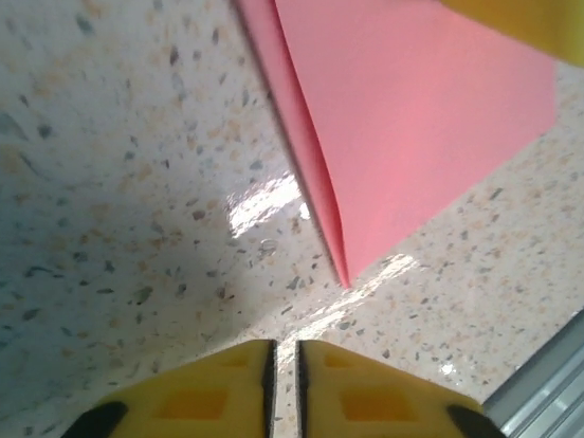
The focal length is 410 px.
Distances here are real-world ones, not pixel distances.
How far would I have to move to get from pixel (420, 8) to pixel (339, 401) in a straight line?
9.1 centimetres.
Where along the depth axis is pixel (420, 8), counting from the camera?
10.0 centimetres.
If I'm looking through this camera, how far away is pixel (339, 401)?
6.5 centimetres.
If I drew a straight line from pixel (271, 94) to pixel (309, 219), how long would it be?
3.2 centimetres.
